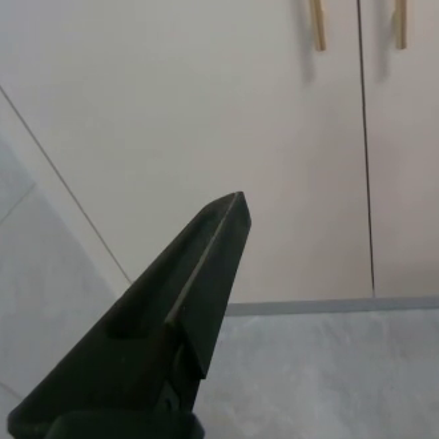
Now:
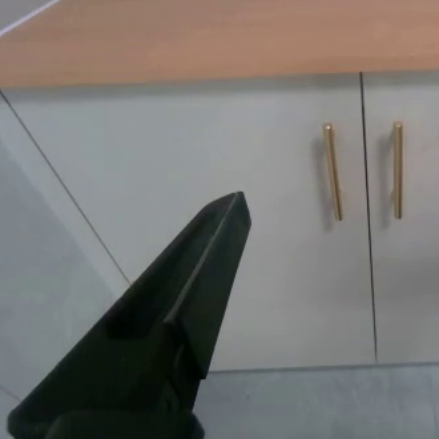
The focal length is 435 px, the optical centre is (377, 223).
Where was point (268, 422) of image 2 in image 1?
[243, 370]
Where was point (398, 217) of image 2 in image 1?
[401, 48]
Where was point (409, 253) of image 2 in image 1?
[414, 123]
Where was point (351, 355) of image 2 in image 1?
[343, 286]
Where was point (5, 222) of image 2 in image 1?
out of view
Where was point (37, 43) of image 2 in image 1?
out of view
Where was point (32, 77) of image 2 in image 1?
out of view
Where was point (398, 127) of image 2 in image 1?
out of view
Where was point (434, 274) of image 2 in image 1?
out of view
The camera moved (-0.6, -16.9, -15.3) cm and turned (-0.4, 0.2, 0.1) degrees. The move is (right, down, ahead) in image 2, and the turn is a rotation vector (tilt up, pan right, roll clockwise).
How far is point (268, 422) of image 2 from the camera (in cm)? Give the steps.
Same point in image 1: (243, 370)
Lens distortion: small
With the camera's turn undone = (243, 370) rotated by (0.4, -0.2, -0.1) degrees = (242, 367)
Disparity in y = 367 - 422 = -55 px
Pixels from centre = 367 - 223 = 144 px
Depth = (focal length * move down - pixels from centre * move ahead) / disparity = (435 * (-16.9) - 144 * (-15.3)) / (-55) = (-7351.5 - (-2203.2)) / (-55) = -5148.3 / (-55) = 93.6 cm
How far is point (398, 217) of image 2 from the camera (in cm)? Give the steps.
Same point in image 1: (401, 48)
Lens distortion: small
With the camera's turn undone = (401, 48) rotated by (0.4, -0.2, -0.1) degrees = (399, 44)
Disparity in y = 44 - 217 = -173 px
Pixels from centre = 44 - 223 = -179 px
Depth = (focal length * move down - pixels from centre * move ahead) / disparity = (435 * (-16.9) - (-179) * (-15.3)) / (-173) = (-7351.5 - 2738.7) / (-173) = -10090.2 / (-173) = 58.3 cm
